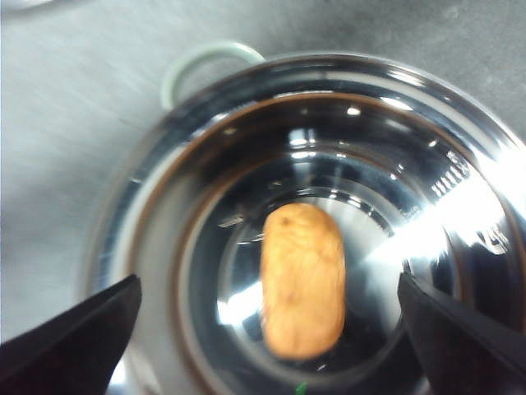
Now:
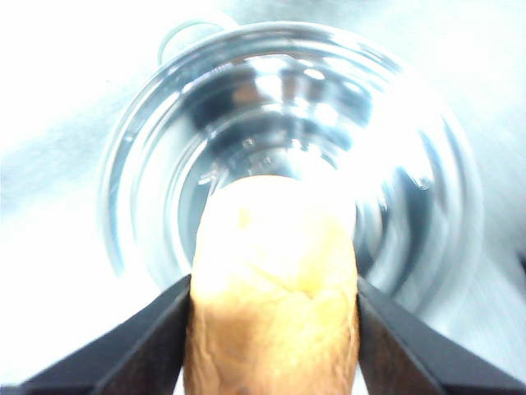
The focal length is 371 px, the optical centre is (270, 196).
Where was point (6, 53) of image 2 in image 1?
[12, 80]
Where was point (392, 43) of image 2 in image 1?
[448, 74]
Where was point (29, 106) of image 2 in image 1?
[32, 139]
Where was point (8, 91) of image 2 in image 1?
[11, 122]
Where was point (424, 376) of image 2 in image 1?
on the gripper
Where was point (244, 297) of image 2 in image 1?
moved
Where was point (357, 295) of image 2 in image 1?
on the gripper
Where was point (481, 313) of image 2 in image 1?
out of view
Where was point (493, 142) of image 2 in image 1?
out of view
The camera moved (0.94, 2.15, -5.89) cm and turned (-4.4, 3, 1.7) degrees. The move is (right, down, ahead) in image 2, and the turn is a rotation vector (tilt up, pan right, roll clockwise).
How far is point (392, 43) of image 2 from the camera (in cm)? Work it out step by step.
Match in image 1: (448, 74)
Lens distortion: small
With the camera's turn undone = (448, 74) rotated by (4.4, -3, -1.7) degrees = (425, 40)
Shift in x = 425 - 392 = 33 px
Pixels from centre = 425 - 270 = 155 px
Depth = (focal length * move right - pixels from centre * move ahead) / shift = (371 * 0.94 - 155 * (-5.89)) / 33 = (348.74 - (-912.95)) / 33 = 1261.69 / 33 = 38.2 cm
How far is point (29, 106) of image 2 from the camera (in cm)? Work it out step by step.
Match in image 1: (32, 139)
Lens distortion: small
With the camera's turn undone = (32, 139) rotated by (4.4, -3, -1.7) degrees = (-2, 115)
Shift in x = -2 - 29 = -31 px
Pixels from centre = -2 - 270 = -272 px
Depth = (focal length * move right - pixels from centre * move ahead) / shift = (371 * 0.94 - (-272) * (-5.89)) / (-31) = (348.74 - 1602.08) / (-31) = -1253.34 / (-31) = 40.4 cm
